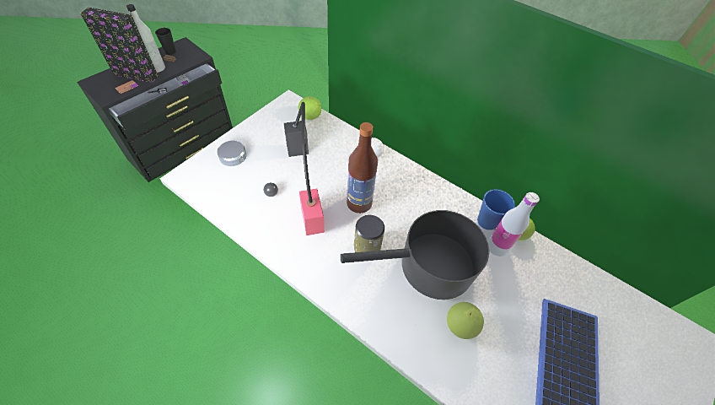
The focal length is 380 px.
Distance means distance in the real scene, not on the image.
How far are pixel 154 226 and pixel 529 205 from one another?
1.783m

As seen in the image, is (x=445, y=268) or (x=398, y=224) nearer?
(x=445, y=268)

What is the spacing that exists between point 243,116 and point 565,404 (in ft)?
7.322

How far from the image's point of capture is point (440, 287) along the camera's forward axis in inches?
35.55

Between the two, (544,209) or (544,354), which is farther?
(544,209)

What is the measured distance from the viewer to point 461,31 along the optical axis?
1112mm

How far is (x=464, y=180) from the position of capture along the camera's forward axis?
4.912ft

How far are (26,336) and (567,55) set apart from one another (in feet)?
7.319

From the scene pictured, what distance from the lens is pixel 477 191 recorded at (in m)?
1.490

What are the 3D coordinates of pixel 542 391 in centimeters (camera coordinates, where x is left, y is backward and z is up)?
(-40.6, -83.6, -41.5)

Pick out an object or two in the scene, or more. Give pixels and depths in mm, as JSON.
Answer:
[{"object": "keyboard", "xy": [567, 357], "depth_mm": 880}, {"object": "bottle", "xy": [512, 226], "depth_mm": 936}, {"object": "pot", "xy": [438, 253], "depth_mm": 1037}, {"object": "can", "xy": [232, 153], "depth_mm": 1171}]

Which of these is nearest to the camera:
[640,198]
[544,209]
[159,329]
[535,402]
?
[535,402]

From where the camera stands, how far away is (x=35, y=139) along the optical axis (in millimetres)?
2240

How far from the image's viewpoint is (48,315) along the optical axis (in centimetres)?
165.3

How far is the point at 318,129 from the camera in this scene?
4.265 ft

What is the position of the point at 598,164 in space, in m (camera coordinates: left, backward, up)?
(-0.703, -1.113, 0.110)

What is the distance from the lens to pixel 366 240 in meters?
0.937

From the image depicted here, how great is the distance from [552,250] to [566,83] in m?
0.454
